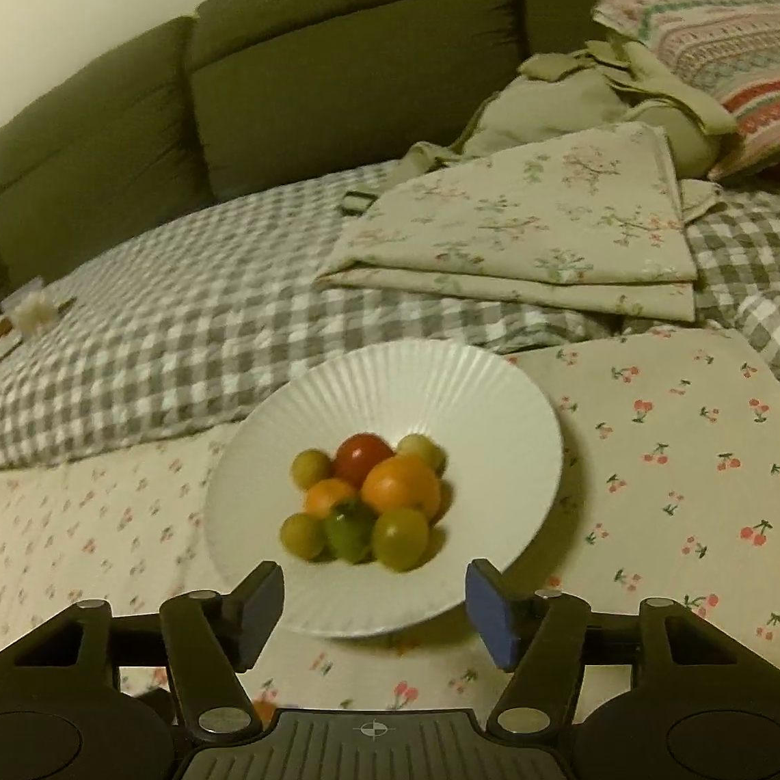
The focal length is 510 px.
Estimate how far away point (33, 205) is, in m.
0.814
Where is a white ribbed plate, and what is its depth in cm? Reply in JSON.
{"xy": [456, 394], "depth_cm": 32.4}
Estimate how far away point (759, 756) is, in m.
0.040
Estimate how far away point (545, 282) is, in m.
0.351
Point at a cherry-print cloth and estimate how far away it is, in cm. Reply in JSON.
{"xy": [695, 493], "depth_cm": 23.7}
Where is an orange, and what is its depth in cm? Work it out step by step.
Pixel: (402, 480)
Endpoints: (365, 479), (440, 490)
Size in the image = √((440 - 365)² + (490 - 479)²) = 76 px
Physical size ≈ 4.1 cm
Distance from the camera = focal length · physical size / size in the image = 510 · 4.1 / 76 = 27.5 cm
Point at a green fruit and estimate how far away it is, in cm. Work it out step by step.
Pixel: (399, 539)
Endpoints: (400, 508), (400, 571)
Size in the image = 571 - 508 = 63 px
Physical size ≈ 3.2 cm
Distance from the camera = focal length · physical size / size in the image = 510 · 3.2 / 63 = 25.9 cm
